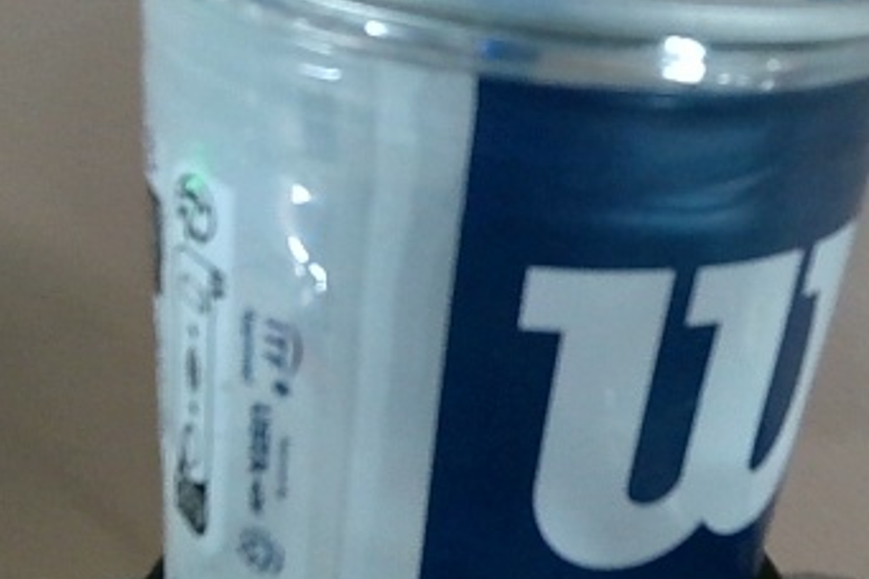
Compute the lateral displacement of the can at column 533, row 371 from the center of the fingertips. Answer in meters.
Right: 0.010 metres.
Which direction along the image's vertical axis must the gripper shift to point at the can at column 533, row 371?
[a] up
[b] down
a
